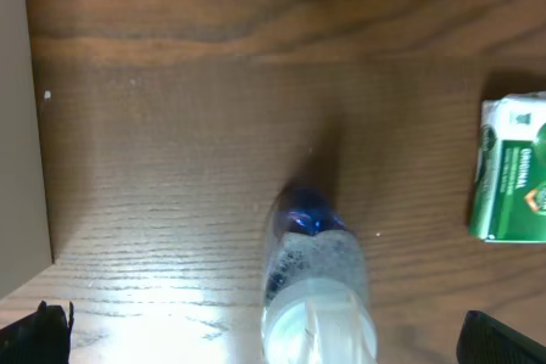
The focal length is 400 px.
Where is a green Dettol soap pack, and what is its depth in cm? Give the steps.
Pixel: (535, 124)
Edges: (523, 241), (539, 95)
Apparent span = √((539 - 523)² + (241 - 95)²) = 147 px
True span ≈ 8.6 cm
Depth = focal length × true span / apparent span = 400 × 8.6 / 147 = 23.4 cm
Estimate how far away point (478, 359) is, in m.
0.085
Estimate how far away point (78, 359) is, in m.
0.282
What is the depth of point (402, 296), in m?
0.273
